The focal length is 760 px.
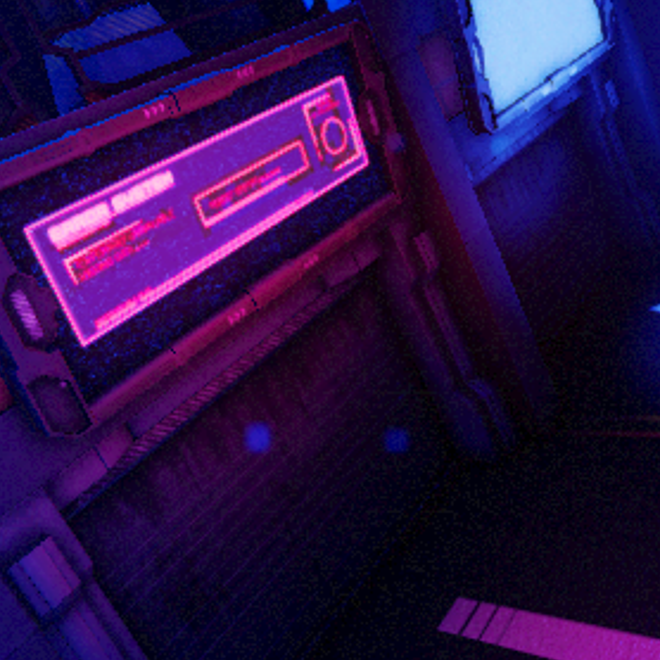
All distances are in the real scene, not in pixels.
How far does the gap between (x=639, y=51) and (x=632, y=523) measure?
741 centimetres

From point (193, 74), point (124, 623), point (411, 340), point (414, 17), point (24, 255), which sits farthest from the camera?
point (411, 340)

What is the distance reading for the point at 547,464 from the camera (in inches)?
304

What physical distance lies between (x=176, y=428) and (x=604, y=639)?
3.54 m

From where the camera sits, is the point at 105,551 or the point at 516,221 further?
the point at 516,221

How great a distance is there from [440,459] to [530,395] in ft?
3.95

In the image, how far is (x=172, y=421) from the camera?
604cm

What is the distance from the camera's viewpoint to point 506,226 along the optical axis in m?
9.49

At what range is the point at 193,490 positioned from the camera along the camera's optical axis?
6.27 metres

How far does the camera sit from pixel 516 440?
8251mm

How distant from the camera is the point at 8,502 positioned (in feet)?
15.4

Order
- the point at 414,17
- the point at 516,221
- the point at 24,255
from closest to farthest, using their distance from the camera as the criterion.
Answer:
the point at 24,255 → the point at 414,17 → the point at 516,221

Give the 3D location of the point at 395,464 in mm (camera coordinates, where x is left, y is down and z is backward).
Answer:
(-697, 1334, -7830)

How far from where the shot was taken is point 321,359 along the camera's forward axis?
7255 millimetres

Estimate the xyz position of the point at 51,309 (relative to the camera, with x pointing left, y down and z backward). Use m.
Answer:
(1.57, -0.14, -4.49)

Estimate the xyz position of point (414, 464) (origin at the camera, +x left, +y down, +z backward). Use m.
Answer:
(-0.91, 1.37, -8.02)

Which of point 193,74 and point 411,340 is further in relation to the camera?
point 411,340

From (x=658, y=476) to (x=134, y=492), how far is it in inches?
178

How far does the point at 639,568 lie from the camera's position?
5.98 meters

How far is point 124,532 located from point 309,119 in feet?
11.1

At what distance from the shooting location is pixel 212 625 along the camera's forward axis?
633cm

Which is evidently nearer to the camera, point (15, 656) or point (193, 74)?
point (15, 656)

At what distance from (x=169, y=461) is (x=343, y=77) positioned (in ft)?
11.0
